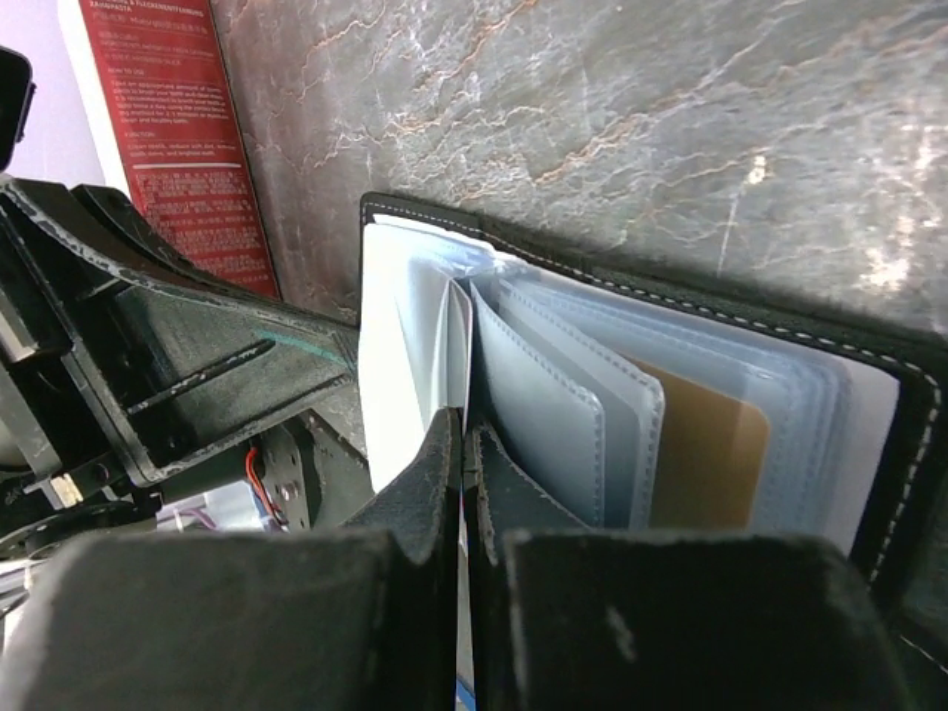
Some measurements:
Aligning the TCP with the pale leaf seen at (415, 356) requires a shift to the left.
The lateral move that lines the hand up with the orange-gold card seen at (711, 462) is 1.7 in right.
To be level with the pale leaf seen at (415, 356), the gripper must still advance 0.9 in.
